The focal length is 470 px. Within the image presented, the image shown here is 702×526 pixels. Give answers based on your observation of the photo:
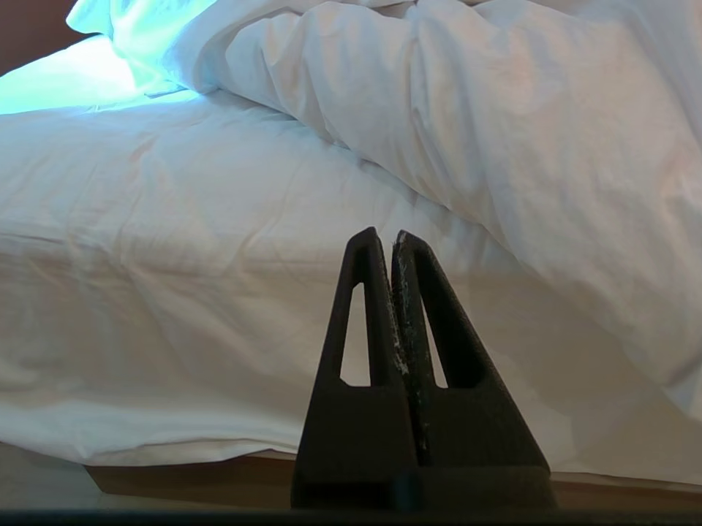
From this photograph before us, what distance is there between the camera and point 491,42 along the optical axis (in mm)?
314

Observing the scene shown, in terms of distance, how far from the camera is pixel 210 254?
0.380 metres

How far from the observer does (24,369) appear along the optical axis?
0.498m

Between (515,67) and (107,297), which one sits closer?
(515,67)

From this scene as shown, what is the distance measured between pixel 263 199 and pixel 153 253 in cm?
10.0

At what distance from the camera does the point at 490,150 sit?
0.291 meters

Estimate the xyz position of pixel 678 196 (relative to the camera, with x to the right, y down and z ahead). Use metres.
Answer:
(0.186, -0.038, 0.263)

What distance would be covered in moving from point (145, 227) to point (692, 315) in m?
0.389

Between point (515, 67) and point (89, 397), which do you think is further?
point (89, 397)

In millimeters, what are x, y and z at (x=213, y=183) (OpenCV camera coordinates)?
(-120, -69, 409)

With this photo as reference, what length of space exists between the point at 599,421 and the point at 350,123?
329mm

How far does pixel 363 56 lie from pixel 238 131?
160mm

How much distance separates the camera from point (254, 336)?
40.2 cm

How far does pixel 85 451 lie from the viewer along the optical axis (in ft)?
1.573

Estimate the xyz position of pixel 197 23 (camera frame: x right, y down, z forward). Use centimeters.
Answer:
(-16.0, -25.0, 49.1)

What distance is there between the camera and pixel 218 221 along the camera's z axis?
1.265 ft

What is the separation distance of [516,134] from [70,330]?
0.428 m

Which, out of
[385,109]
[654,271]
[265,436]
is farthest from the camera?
[265,436]

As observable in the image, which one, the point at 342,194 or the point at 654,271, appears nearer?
the point at 654,271

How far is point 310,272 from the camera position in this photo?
37.3 centimetres

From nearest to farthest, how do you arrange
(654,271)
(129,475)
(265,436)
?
(654,271) → (265,436) → (129,475)

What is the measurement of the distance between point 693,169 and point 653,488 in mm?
304

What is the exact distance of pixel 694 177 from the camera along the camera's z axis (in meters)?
0.269
